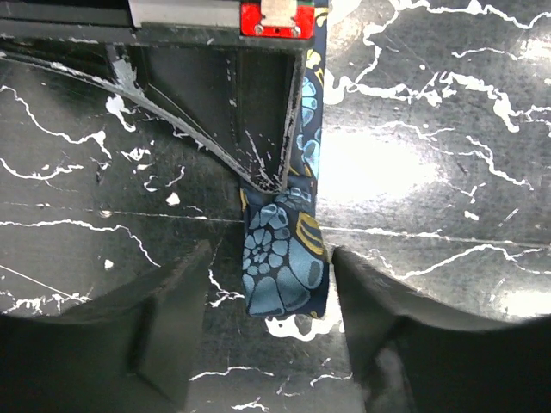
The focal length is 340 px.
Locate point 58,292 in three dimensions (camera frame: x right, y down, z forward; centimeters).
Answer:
(-11.6, 4.4, 17.6)

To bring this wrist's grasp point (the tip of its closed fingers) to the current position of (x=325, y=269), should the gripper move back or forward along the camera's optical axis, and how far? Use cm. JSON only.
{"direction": "back", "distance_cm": 2.2}

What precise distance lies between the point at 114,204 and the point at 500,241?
21.7 centimetres

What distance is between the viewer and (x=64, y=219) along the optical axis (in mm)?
174

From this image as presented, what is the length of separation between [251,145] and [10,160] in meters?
0.128

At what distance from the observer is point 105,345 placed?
0.198 feet

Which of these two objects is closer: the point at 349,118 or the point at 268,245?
the point at 268,245

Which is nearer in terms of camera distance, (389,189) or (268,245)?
(268,245)

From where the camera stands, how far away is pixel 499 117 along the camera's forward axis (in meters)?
0.187

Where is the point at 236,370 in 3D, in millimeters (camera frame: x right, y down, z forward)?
(-23, 90, 186)

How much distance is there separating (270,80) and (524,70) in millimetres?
157

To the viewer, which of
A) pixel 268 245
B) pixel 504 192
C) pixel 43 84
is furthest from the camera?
pixel 504 192

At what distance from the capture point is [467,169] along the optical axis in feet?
0.617

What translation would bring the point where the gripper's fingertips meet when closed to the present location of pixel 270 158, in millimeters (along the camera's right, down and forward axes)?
(-1, -42, 1)

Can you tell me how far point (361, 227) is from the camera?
186 mm

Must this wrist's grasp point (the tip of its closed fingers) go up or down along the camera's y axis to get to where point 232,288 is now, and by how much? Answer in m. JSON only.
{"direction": "down", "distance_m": 0.024}

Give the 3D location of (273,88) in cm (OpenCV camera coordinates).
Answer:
(-0.1, -4.6, 12.6)

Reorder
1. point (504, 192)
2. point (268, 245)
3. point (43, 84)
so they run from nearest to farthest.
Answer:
point (268, 245) → point (43, 84) → point (504, 192)

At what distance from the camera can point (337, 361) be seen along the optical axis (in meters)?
0.190

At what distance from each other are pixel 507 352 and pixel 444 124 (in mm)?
166

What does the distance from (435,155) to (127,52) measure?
0.520ft

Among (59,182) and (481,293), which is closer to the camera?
(59,182)

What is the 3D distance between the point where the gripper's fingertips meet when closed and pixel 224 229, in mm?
41

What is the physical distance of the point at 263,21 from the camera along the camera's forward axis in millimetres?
88

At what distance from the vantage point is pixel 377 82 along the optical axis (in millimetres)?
181

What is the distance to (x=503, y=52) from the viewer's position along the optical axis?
18.5cm

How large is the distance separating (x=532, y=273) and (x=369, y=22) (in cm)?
17.1
